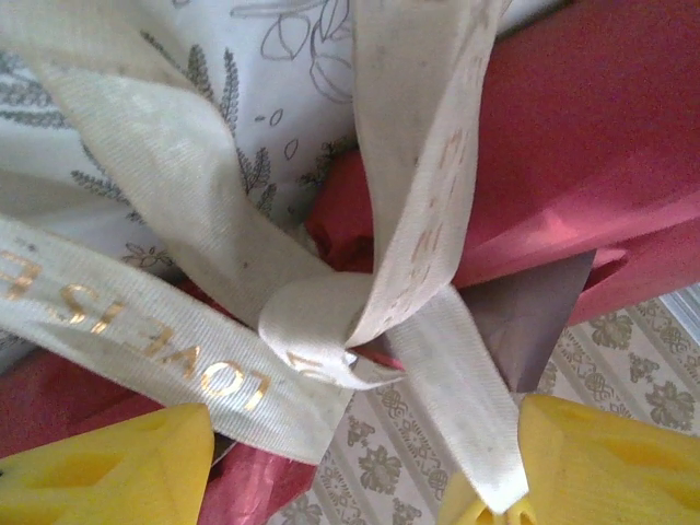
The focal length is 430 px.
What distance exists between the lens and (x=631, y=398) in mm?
635

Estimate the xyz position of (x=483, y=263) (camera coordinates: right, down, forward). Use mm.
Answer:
(32, 0, 106)

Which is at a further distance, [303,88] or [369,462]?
[369,462]

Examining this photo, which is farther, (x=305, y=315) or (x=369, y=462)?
(x=369, y=462)

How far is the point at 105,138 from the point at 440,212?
0.059 metres

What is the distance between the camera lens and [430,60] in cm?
6.3

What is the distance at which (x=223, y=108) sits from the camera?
0.270 feet

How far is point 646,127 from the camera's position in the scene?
90mm

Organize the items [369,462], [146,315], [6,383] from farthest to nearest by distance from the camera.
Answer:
1. [369,462]
2. [6,383]
3. [146,315]

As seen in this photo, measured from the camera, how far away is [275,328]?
93mm

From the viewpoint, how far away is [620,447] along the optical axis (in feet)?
0.229

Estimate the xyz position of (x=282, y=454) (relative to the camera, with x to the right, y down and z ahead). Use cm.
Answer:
(-1.9, 5.1, 11.3)

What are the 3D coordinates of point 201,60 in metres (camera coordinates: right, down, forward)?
(-0.025, -0.034, 0.070)

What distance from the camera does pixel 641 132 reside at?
90mm

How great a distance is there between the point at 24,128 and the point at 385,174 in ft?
0.185

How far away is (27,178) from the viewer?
0.238 ft

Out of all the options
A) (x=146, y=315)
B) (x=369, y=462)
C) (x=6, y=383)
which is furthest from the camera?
(x=369, y=462)

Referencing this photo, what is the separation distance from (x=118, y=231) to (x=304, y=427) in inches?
2.70

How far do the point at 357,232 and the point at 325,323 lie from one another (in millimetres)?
27

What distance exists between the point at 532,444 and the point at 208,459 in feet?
0.228

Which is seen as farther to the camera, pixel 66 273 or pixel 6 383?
pixel 6 383

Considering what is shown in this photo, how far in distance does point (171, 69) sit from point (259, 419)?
0.263 ft

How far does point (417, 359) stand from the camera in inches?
4.09
